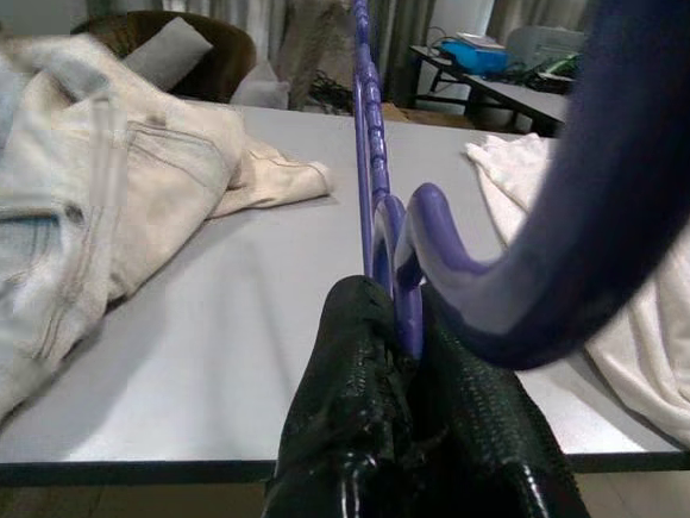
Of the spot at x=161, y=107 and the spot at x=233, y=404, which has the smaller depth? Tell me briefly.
That's the spot at x=233, y=404.
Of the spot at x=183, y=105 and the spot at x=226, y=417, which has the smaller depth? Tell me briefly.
That's the spot at x=226, y=417.
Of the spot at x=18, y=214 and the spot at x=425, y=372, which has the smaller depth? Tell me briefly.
That's the spot at x=425, y=372.
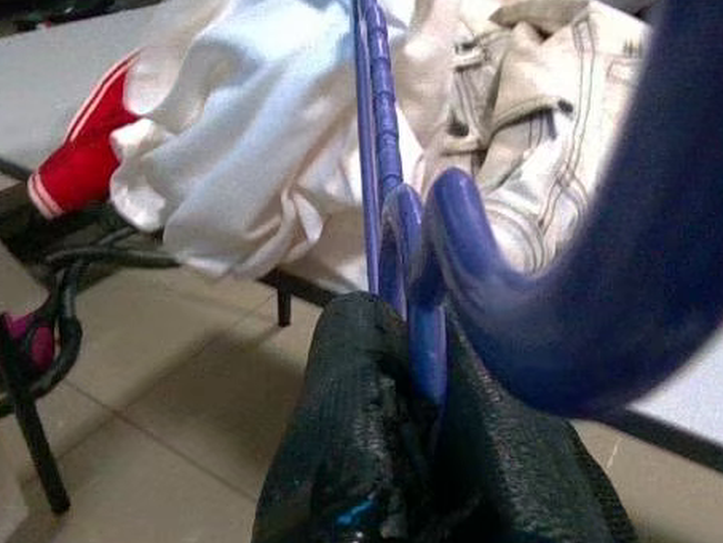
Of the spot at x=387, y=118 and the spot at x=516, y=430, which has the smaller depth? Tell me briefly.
That's the spot at x=516, y=430.
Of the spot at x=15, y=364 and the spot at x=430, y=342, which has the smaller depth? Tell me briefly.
That's the spot at x=430, y=342.
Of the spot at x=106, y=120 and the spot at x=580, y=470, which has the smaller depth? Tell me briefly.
That's the spot at x=580, y=470.
